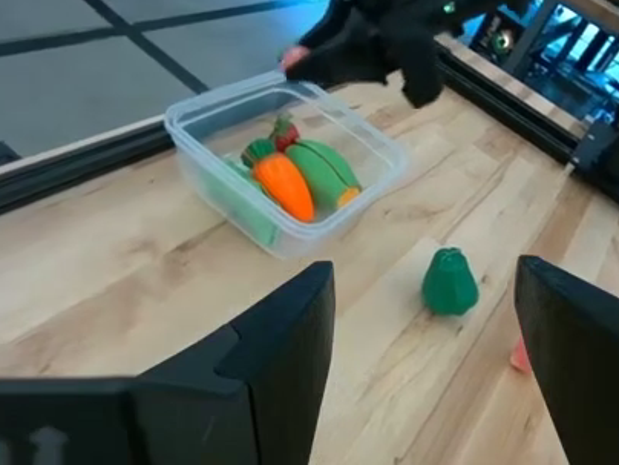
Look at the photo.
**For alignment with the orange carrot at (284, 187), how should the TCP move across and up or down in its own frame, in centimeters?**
left: 9.3cm, then down: 8.9cm

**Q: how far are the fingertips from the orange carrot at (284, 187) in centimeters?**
roughly 34.1cm

